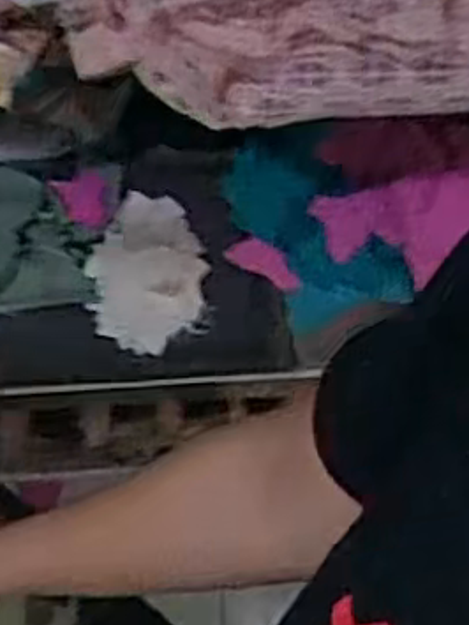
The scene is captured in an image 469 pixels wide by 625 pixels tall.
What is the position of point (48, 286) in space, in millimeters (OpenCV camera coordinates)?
(-157, -22, 882)

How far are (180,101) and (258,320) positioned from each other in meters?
0.270

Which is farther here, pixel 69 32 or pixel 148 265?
pixel 148 265

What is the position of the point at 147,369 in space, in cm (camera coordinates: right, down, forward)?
(-7.2, 4.7, 86.5)

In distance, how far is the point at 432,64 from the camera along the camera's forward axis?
0.652 m

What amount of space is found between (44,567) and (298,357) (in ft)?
1.226

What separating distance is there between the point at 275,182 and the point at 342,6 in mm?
318

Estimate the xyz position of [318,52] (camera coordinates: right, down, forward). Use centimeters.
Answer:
(5.2, -16.2, 64.9)

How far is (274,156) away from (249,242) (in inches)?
3.83

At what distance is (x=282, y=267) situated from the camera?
91.8 cm

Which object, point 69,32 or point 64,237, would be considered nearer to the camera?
point 69,32

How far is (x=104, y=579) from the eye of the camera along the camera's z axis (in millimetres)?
538

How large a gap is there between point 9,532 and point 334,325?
15.63 inches

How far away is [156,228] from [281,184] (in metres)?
0.120

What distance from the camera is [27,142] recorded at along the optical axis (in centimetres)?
100.1

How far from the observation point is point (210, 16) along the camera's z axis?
642 mm

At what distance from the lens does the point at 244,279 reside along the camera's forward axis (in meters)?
0.912

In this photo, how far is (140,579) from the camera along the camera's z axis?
527mm

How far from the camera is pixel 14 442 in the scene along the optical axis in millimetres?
1109

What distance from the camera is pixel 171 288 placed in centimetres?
89.5
